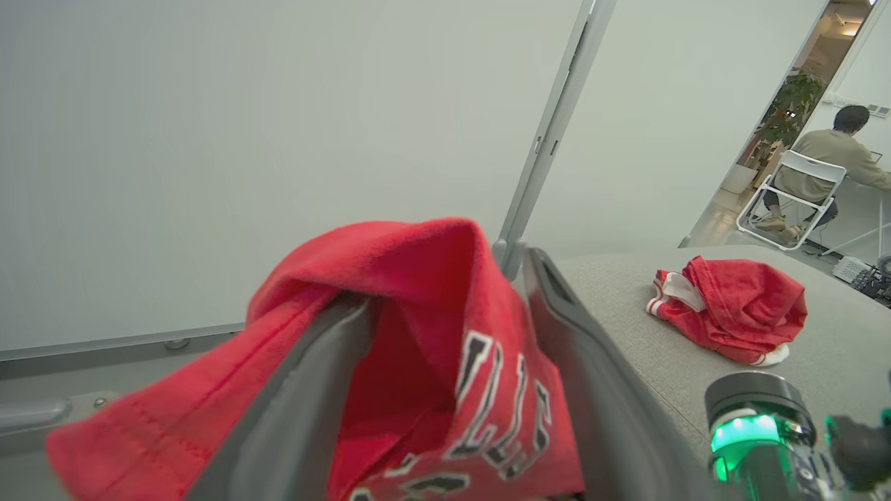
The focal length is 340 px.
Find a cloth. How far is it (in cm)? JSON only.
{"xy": [731, 301], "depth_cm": 39.0}
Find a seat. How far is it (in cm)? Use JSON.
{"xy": [818, 169], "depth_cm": 215.0}
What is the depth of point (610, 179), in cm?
92.8
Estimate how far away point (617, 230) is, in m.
1.086
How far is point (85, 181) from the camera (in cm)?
40.2
